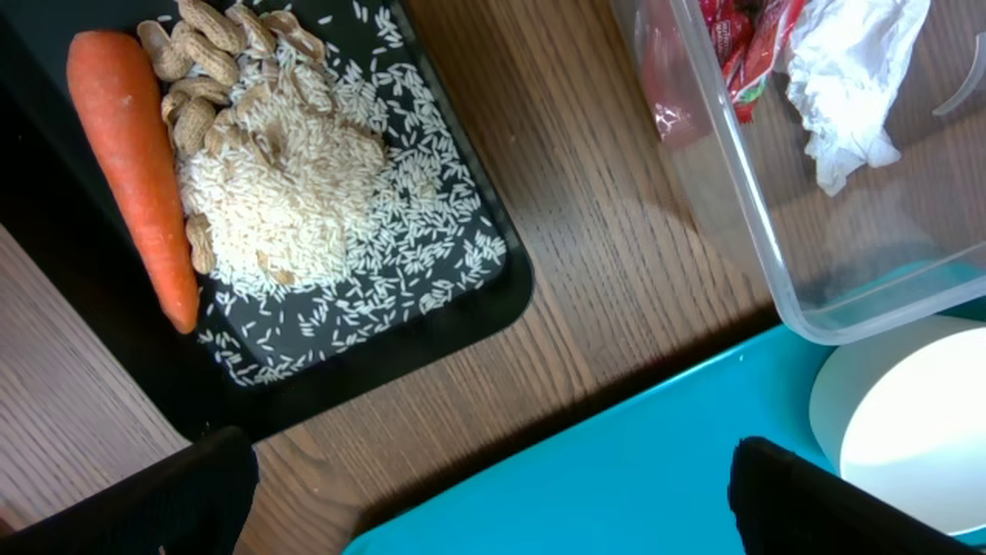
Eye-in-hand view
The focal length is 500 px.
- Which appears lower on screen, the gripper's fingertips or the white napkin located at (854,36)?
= the gripper's fingertips
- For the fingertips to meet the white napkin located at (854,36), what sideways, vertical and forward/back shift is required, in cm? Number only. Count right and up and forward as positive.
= (14.7, 7.2, 15.5)
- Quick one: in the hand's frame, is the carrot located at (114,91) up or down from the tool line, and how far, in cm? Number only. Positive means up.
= 5.2
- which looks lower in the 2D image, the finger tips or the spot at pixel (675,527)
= the spot at pixel (675,527)
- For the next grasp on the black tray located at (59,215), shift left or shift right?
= left
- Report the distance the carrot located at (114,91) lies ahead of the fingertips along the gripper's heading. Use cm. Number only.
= 14.0
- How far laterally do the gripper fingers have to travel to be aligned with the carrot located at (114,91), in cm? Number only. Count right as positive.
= -15.2
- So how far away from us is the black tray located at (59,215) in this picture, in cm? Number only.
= 22.4
